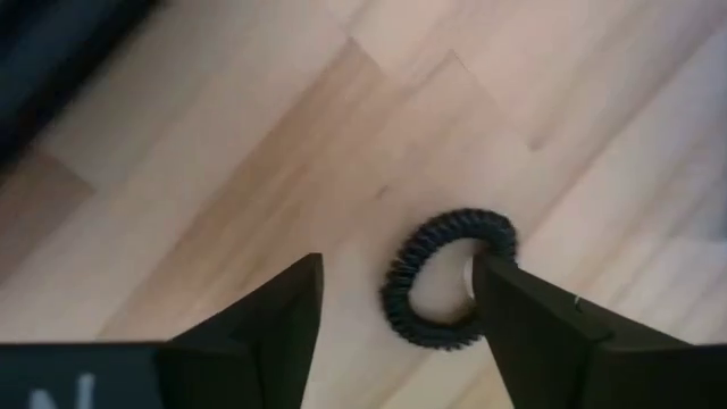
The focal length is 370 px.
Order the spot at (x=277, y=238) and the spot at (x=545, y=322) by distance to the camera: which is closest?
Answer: The spot at (x=545, y=322)
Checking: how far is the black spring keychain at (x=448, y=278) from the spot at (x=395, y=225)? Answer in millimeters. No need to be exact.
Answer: 26 mm
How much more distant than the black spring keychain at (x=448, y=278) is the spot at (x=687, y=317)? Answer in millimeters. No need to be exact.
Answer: 37 mm
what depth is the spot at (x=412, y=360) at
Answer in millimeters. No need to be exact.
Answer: 122 mm
